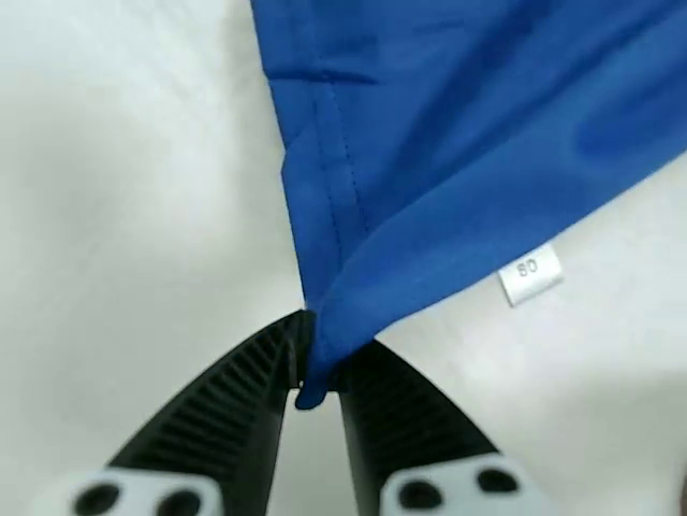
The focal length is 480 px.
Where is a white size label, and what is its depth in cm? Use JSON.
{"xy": [531, 272], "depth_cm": 17.3}
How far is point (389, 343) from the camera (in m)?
0.193
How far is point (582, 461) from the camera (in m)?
0.193
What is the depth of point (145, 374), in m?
0.224
